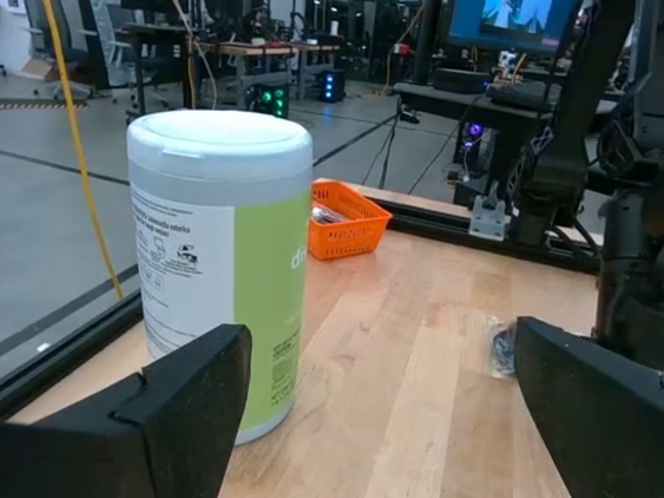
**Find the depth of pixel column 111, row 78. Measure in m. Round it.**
Its depth is about 5.29 m.

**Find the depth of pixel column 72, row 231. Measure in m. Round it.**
Its depth is about 2.43 m.

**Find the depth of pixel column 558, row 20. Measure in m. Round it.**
Its depth is about 1.08 m.

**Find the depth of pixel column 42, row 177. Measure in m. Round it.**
Its depth is about 3.09 m.

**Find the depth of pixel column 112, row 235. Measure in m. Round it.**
Its depth is about 2.44 m.

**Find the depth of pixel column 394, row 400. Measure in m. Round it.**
Its depth is about 0.37 m.

